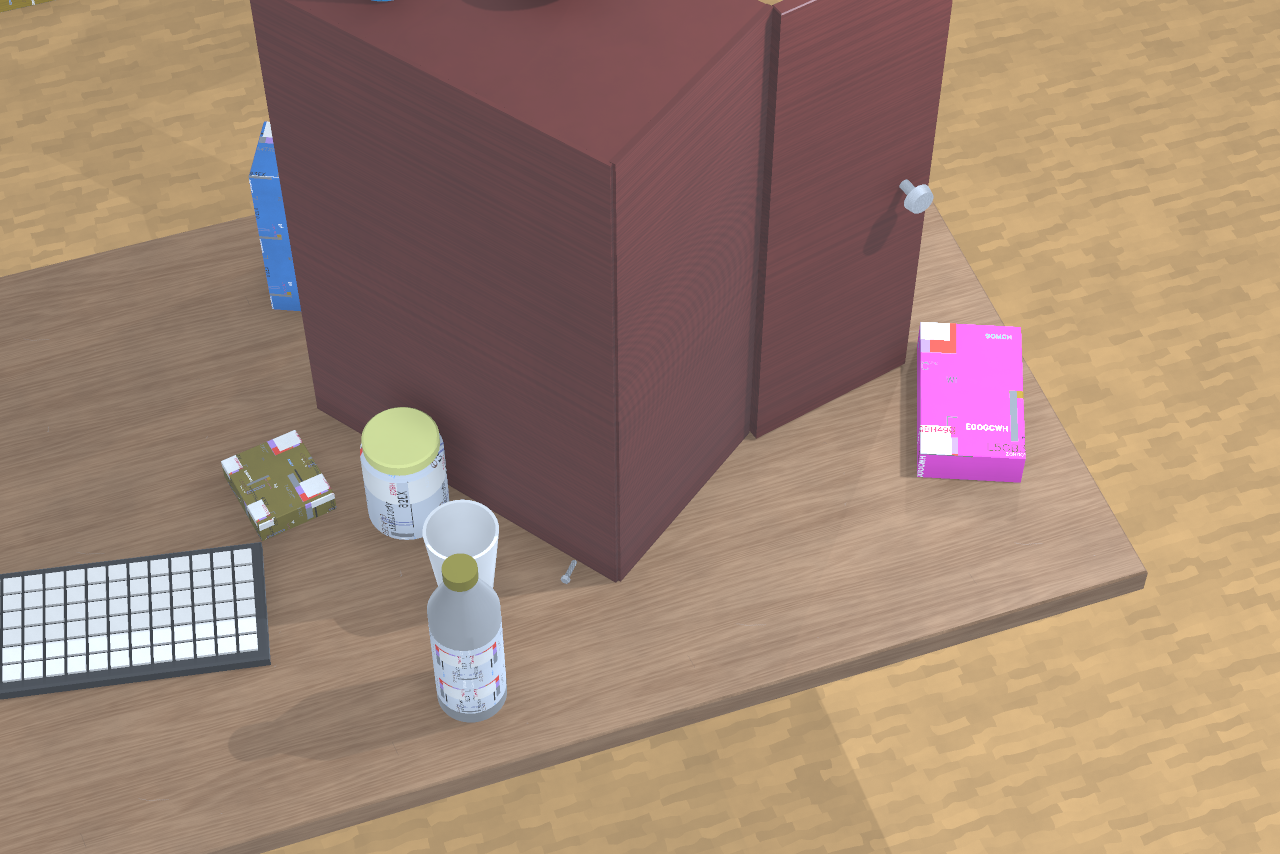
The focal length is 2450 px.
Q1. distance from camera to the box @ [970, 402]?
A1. 234 centimeters, roughly.

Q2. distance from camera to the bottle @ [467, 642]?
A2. 206 centimeters, roughly.

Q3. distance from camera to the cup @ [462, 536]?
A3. 222 centimeters, roughly.

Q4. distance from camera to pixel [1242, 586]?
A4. 306 centimeters, roughly.

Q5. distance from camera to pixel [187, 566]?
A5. 224 centimeters, roughly.

